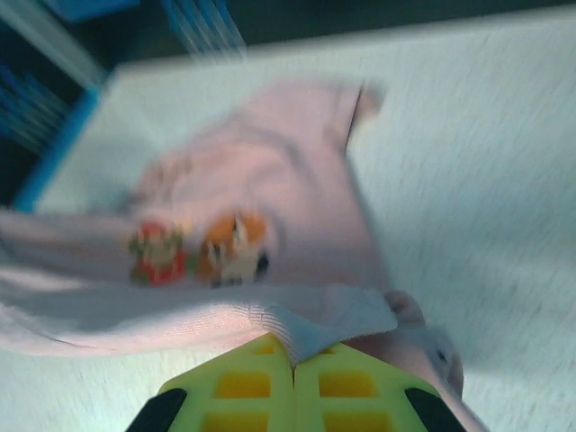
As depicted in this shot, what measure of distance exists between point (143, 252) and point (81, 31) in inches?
21.84

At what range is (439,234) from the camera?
346 mm

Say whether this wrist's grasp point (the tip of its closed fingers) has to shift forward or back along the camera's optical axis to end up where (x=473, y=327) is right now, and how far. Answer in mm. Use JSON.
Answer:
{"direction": "forward", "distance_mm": 206}

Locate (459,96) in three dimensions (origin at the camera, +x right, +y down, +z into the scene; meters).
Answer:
(0.199, -0.144, 0.408)

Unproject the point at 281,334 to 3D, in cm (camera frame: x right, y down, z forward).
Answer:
(-0.2, 2.7, 8.4)

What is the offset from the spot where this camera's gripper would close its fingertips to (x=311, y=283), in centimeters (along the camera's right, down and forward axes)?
(2.2, 3.1, 27.0)

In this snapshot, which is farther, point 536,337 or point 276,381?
point 536,337

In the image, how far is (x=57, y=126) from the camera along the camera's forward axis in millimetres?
778

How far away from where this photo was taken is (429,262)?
0.338 meters

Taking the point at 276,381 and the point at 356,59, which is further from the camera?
the point at 356,59

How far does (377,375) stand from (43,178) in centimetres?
85.2

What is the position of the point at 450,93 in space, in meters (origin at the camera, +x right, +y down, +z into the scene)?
(0.192, -0.150, 0.416)

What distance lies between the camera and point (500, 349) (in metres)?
0.285

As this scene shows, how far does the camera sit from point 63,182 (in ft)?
2.195

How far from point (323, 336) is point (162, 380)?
1.229 ft

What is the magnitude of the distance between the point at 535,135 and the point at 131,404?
519mm

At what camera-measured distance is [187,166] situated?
537 millimetres

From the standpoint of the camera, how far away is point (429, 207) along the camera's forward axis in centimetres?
36.3

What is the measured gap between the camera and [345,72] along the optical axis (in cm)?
50.2

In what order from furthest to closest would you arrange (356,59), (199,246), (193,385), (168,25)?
1. (168,25)
2. (356,59)
3. (199,246)
4. (193,385)

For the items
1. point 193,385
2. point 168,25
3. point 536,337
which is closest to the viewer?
point 193,385

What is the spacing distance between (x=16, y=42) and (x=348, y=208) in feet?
2.486

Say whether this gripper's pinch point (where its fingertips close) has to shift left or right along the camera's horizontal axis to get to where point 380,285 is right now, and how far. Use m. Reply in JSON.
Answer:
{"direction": "right", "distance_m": 0.086}

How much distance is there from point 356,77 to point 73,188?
0.535m

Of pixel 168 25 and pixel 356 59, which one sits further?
pixel 168 25

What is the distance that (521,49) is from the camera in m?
0.404

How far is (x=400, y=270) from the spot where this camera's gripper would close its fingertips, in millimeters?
275
